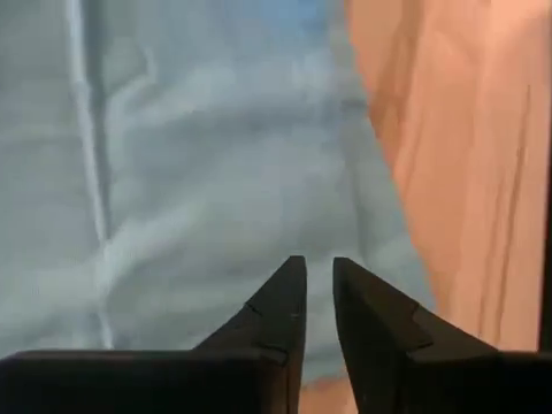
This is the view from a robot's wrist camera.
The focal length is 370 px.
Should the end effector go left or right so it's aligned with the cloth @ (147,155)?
left

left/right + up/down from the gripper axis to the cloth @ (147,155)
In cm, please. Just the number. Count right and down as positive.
[-6.8, -2.3]

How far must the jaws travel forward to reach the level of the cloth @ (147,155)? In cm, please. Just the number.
6.0

